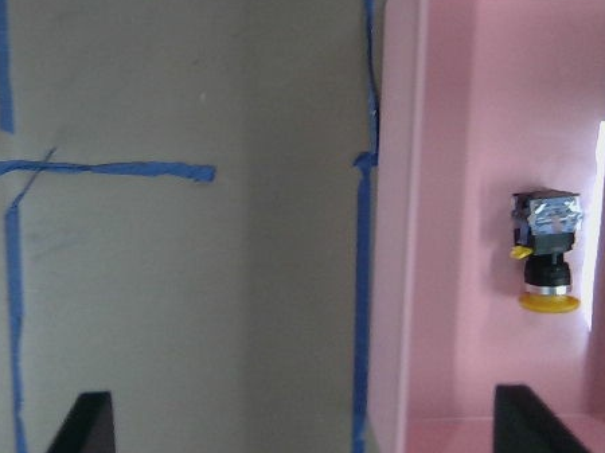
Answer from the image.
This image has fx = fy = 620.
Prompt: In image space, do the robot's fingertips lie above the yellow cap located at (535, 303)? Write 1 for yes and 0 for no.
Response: 0

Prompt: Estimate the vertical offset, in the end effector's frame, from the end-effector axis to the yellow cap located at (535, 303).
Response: down by 5.2 centimetres

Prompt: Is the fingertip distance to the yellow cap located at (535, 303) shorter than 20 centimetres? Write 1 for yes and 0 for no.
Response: 0

